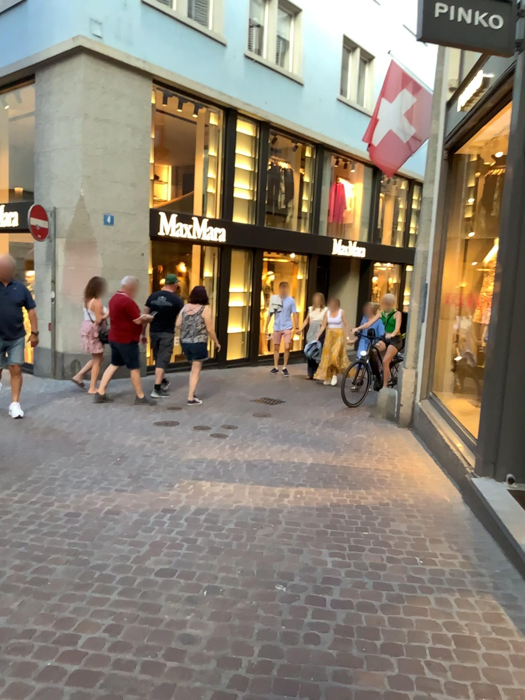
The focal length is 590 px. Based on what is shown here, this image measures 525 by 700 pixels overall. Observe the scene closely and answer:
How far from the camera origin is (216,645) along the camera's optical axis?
7.46 ft

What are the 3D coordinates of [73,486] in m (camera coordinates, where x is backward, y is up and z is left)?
(-4.06, -1.00, 1.30)

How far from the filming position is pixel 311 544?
3293mm

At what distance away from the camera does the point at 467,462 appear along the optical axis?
4551 millimetres

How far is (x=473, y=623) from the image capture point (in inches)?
98.9

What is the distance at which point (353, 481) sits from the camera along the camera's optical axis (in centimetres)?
453

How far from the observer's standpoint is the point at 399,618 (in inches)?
99.3

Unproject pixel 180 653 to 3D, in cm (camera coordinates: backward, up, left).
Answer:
(-221, -117, 31)

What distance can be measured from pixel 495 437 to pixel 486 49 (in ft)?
8.40

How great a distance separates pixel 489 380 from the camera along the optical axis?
13.5ft

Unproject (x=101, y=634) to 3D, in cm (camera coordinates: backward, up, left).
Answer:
(-231, -115, 63)

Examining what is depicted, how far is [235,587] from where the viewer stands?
108 inches

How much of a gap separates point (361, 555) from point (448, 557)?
48 cm

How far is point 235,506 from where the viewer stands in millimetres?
3869

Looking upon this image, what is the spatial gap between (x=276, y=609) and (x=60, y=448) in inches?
118

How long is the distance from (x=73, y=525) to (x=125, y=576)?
753 mm
